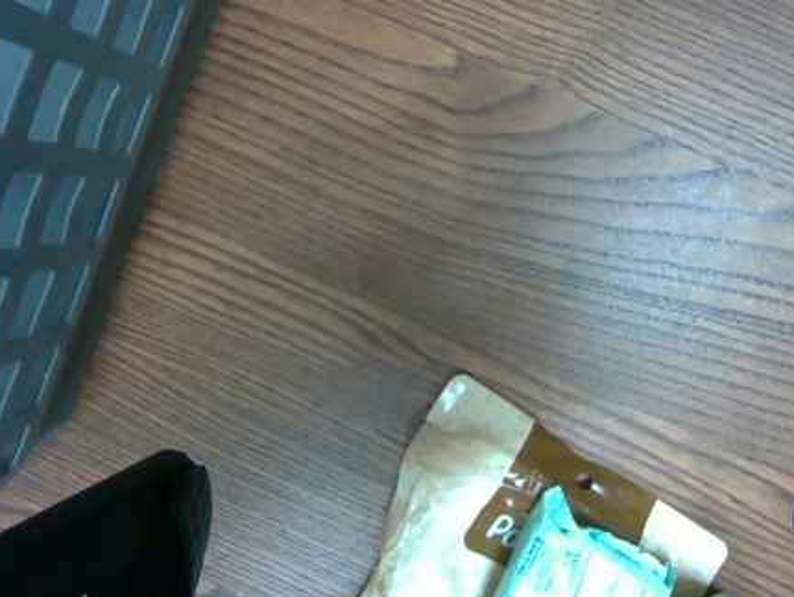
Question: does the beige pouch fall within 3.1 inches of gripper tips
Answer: no

